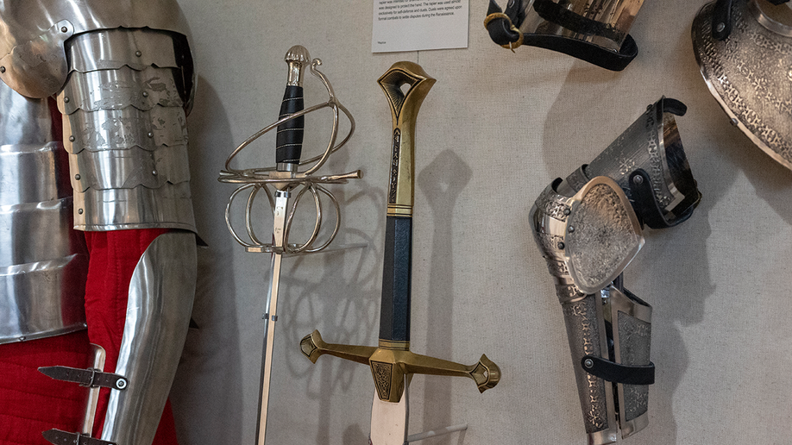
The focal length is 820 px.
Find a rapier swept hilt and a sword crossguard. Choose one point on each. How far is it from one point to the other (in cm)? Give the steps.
Rapier swept hilt: pixel (292, 177), depth ≈ 95.1 cm
Sword crossguard: pixel (400, 365), depth ≈ 87.2 cm
Gap in the image plane ≈ 24.0 cm
Depth gap = 95.1 - 87.2 = 7.9 cm
Total distance = sqrt(gap in the image plane^2 + depth gap^2) = sqrt(24.0^2 + 7.9^2) = 25.3 cm
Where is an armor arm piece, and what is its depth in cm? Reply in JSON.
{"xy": [127, 131], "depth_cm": 98.3}
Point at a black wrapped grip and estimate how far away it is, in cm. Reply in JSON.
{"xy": [396, 279], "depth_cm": 89.4}
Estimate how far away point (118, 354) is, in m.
0.969
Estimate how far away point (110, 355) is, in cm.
97.6
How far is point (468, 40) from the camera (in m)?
1.013
